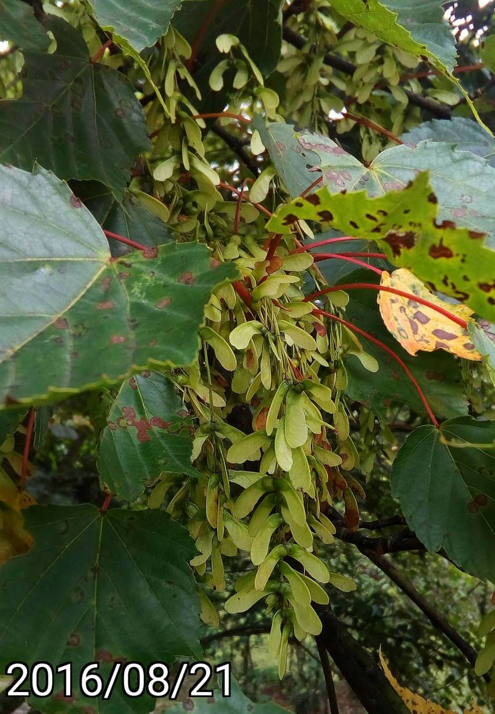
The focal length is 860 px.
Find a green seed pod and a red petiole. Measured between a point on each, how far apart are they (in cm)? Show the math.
Green seed pod: pixel (282, 448), depth: about 29.6 cm
Red petiole: pixel (394, 293), depth: about 32.5 cm
Difference in the image plane: about 7.0 cm
Depth difference = 32.5 - 29.6 = 2.9 cm
Distance = sqrt(difference in the image plane^2 + depth difference^2) = sqrt(7.0^2 + 2.9^2) = 7.6 cm
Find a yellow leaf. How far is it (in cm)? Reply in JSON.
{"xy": [423, 318], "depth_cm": 34.2}
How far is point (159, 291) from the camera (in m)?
0.280
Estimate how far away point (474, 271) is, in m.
0.269
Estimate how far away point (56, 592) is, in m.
0.342
